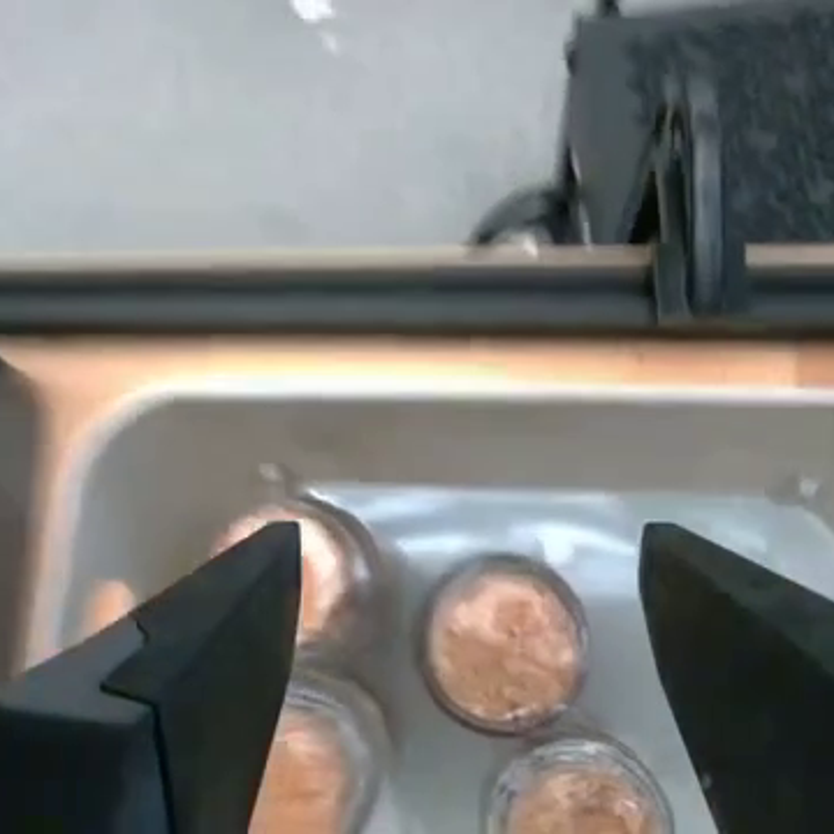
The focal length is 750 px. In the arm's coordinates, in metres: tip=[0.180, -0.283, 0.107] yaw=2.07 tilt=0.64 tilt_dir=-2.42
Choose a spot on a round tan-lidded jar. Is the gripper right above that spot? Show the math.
Round tan-lidded jar: at (506, 628)
Where the gripper would land: (488, 569)
Offset right in the image ≈ 0.004 m
Offset up in the image ≈ -0.012 m
Image right, in the arm's axes = (cos(yaw), sin(yaw)) = (cos(2.07), sin(2.07)) = (-0.479, 0.878)
Image up, in the arm's axes = (-sin(yaw), cos(yaw)) = (-0.878, -0.479)
Move = offset right * image right + offset up * image up = 0.004 * (-0.479, 0.878) + (-0.012) * (-0.878, -0.479) = (0.009, 0.009) m
Target = tip + move = (0.180, -0.283) + (0.009, 0.009) = (0.189, -0.274) m
Length of the move = sqrt(0.009^2 + 0.009^2) = 0.013 m
Lined up (within 0.02 m)? 0.013 < 0.02, so yes
